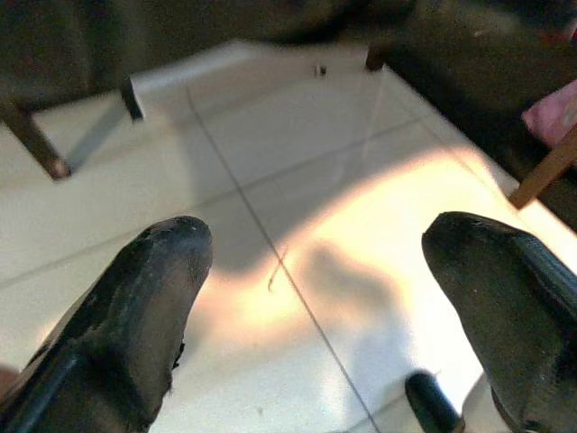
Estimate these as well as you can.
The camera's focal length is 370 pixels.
Quick one: the surface at (228, 290) or the surface at (126, 97), which is farther out from the camera?
Answer: The surface at (126, 97).
Need depth of the surface at (240, 308) from the camera. Give it in centimeters.
Answer: 70.9 cm.
From where this photo was taken, how far away is the surface at (313, 400)? Give it in centimeters.
Answer: 62.4 cm.
